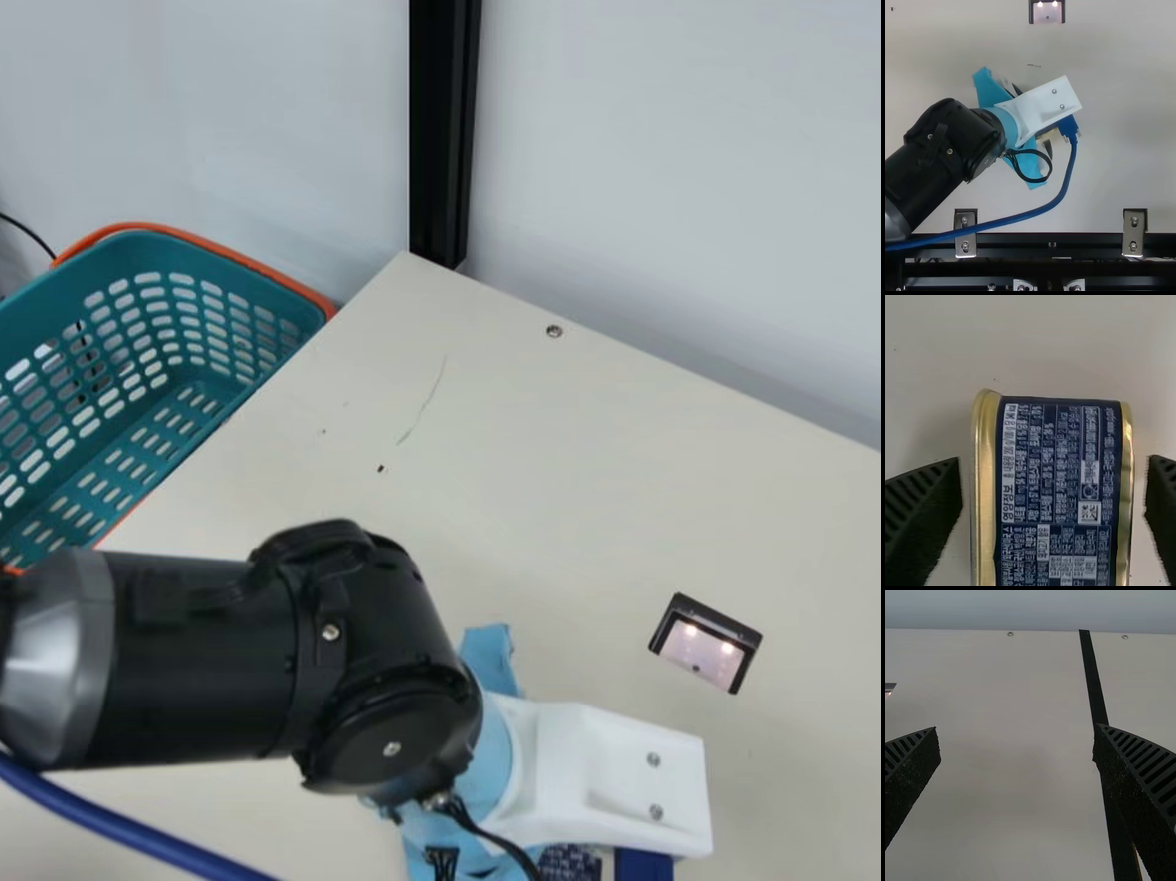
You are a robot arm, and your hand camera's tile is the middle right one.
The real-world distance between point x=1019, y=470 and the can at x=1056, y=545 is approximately 3 cm.
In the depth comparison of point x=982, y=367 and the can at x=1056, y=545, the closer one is the can at x=1056, y=545.
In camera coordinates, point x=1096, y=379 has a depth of 17 cm.
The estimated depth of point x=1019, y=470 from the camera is 12 cm.
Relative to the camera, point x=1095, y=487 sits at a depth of 12 cm.
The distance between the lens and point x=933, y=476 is 12 cm.
